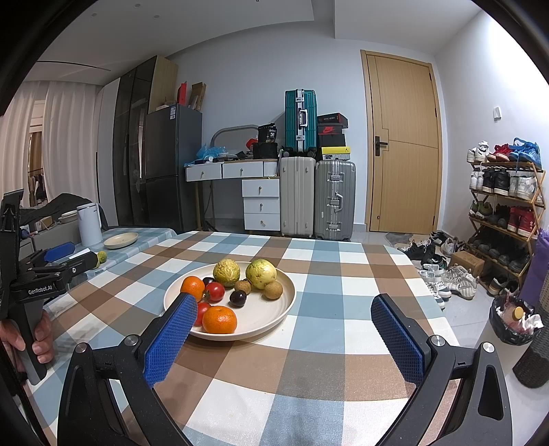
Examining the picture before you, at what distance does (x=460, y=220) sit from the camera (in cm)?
161.1

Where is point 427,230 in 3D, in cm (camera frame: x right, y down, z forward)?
(171.1, -8.8, 210.6)

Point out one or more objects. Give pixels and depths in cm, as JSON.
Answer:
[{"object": "checked tabletop", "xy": [326, 275], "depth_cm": 39.6}]

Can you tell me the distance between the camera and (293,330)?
251mm

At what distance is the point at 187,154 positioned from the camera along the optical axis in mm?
1995

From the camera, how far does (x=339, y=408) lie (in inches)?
5.51

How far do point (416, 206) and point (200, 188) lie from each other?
96.13 inches

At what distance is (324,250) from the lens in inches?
20.36

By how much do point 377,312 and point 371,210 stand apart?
230.3 cm

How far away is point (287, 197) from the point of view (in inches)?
71.12

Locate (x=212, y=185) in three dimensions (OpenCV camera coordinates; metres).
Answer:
(-0.839, -0.603, 2.298)

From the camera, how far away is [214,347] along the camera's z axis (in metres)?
0.217

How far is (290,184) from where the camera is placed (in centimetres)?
176.3

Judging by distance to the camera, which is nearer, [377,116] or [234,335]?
[234,335]

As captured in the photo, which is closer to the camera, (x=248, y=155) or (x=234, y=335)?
(x=234, y=335)

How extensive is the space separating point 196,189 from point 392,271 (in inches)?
85.99

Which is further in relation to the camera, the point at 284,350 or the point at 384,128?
the point at 384,128

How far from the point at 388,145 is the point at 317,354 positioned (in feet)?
7.609
